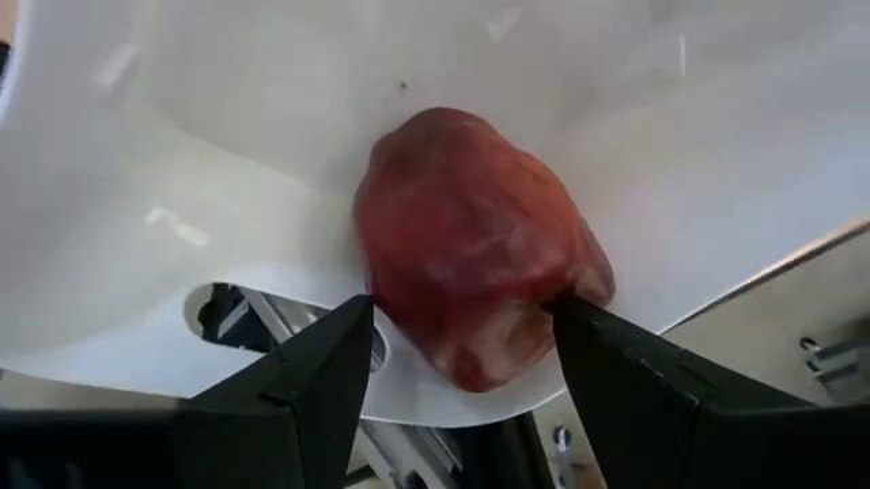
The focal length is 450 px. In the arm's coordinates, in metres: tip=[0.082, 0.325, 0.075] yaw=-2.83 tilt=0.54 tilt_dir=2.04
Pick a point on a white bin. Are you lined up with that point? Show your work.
White bin: pixel (197, 110)
Going straight down, the gripper lands at: (477, 320)
Error right in the picture ~ -0.077 m
Error up in the picture ~ 0.019 m
Picture right, in the arm's axes = (cos(yaw), sin(yaw)) = (cos(-2.83), sin(-2.83)) = (-0.952, -0.307)
Picture up, in the arm's axes = (-sin(yaw), cos(yaw)) = (0.307, -0.952)
Move = error right * picture right + error up * picture up = -0.077 * (-0.952, -0.307) + 0.019 * (0.307, -0.952) = (0.079, 0.006) m
Goal = tip + move = (0.082, 0.325) + (0.079, 0.006) = (0.161, 0.331) m
Distance to move = sqrt(0.079**2 + 0.006**2) = 0.079 m
Lined up (within 0.02 m)? 0.079 >= 0.02, so no
